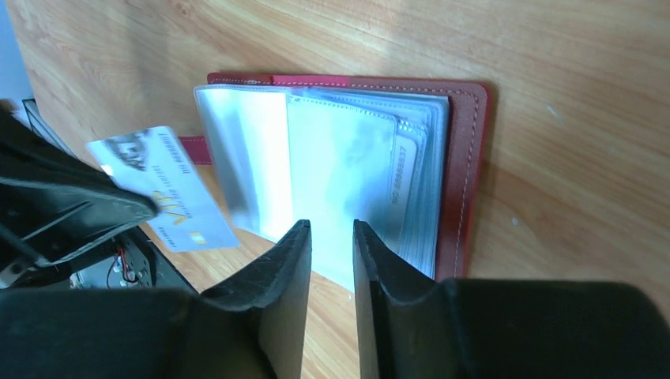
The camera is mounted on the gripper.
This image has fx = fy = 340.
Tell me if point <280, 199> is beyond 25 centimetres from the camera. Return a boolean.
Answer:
False
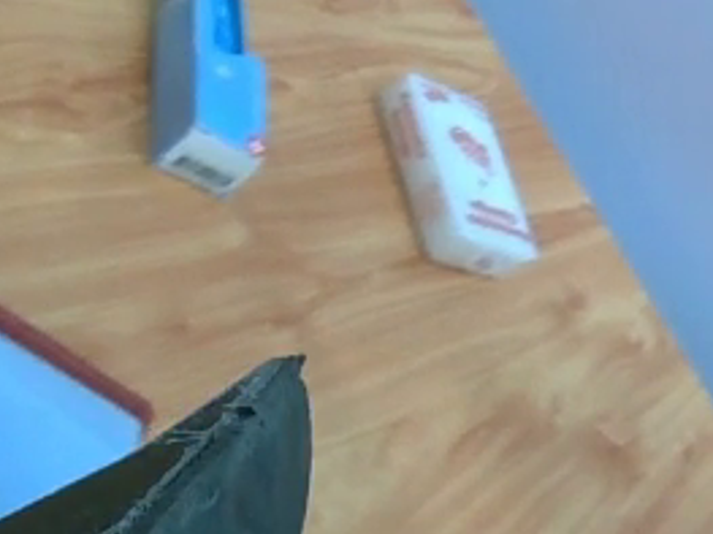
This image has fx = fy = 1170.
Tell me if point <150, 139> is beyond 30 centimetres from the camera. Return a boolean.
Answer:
True
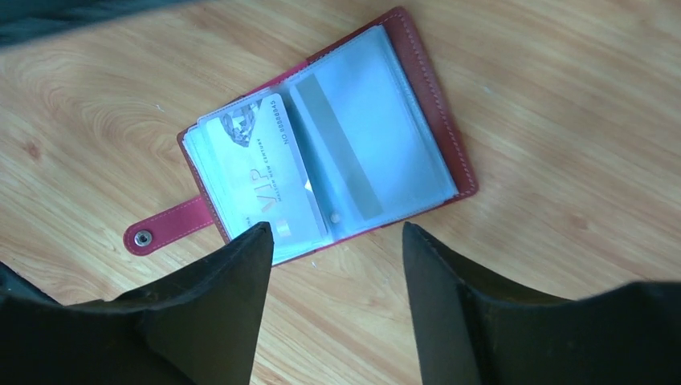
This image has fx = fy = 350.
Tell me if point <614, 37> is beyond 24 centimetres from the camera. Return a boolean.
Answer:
False
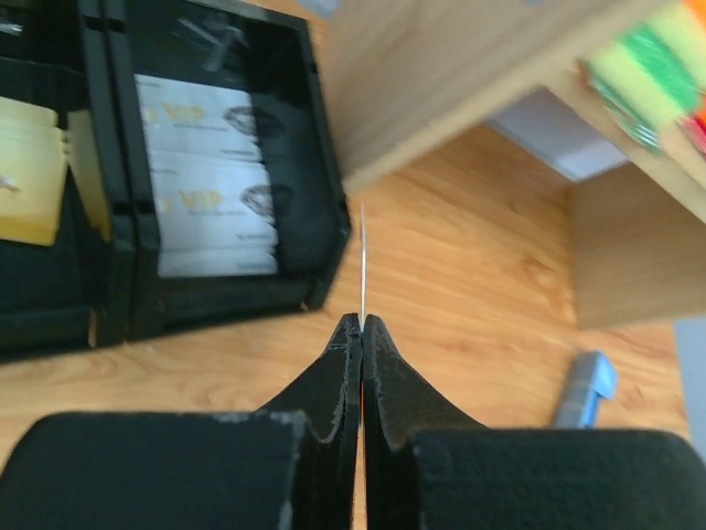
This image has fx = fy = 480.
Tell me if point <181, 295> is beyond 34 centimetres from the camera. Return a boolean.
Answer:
False
